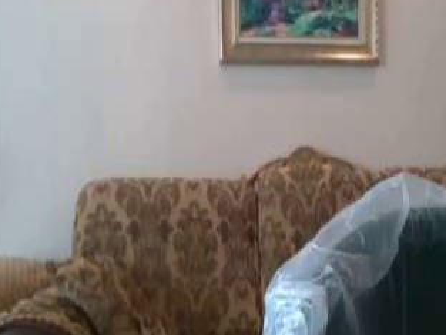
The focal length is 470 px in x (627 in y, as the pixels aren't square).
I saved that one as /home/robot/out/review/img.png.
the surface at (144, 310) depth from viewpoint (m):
1.60
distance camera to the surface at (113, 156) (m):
2.23
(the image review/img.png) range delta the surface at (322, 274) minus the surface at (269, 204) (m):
-1.77
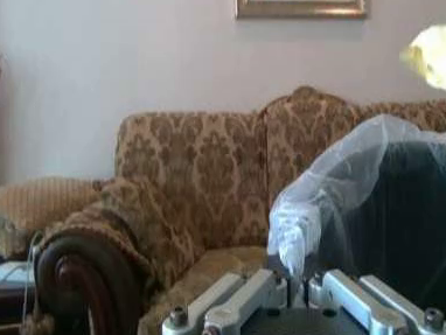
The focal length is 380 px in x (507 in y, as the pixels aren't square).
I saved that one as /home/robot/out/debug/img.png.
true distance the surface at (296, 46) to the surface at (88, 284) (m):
1.51
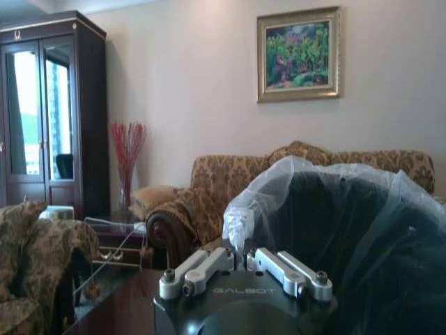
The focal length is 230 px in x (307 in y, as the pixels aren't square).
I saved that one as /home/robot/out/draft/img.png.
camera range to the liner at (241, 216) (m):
0.22
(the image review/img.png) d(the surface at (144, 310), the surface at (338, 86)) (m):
1.30
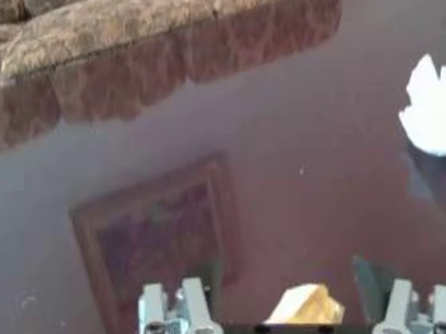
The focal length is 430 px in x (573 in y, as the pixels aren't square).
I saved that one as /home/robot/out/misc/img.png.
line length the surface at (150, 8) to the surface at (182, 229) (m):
0.93
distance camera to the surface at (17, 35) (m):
1.37
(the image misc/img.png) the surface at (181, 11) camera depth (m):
1.16
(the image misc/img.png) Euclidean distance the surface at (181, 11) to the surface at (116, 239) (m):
0.88
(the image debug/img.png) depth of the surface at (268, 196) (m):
1.93
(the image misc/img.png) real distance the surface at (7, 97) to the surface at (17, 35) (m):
0.76
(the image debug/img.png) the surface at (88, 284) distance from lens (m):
1.33
